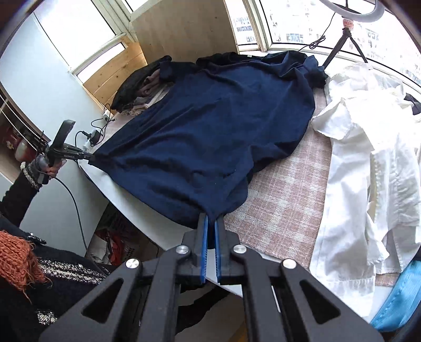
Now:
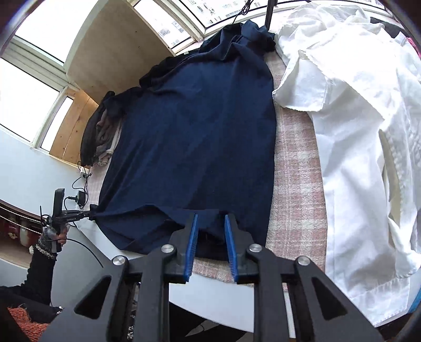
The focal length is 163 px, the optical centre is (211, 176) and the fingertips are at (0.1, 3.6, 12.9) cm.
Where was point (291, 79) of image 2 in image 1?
[328, 114]
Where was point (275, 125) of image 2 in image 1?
[304, 139]
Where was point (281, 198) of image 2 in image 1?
[295, 187]
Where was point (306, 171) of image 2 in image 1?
[317, 176]
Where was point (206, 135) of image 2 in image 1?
[247, 127]
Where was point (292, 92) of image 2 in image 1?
[326, 122]
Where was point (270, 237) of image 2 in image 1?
[279, 211]
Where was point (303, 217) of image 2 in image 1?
[307, 205]
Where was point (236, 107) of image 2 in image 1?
[280, 116]
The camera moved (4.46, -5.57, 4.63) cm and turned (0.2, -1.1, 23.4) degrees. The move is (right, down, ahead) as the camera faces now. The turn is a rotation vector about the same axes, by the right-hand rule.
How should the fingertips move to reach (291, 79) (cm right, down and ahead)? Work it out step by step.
Match in image 1: (328, 114)
Lens distortion: too large to triangulate
Depth by eye ≈ 14.6 cm
Right of the camera ≈ 9.2 cm
Down from the camera ≈ -11.1 cm
From the fingertips = (right, down, depth) - fingertips = (9.2, -11.1, 14.6) - (0.1, 3.6, 12.9) = (9.1, -14.7, 1.7) cm
Would closing now pinch that exact spot? no
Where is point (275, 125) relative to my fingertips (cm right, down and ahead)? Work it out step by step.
Match in image 1: (304, 139)
Lens distortion: too large to triangulate
Depth by eye ≈ 18.9 cm
Right of the camera ≈ 8.2 cm
Down from the camera ≈ -6.4 cm
From the fingertips = (right, down, depth) - fingertips = (8.2, -6.4, 18.9) - (0.1, 3.6, 12.9) = (8.1, -10.0, 6.0) cm
Would closing now pinch that exact spot? no
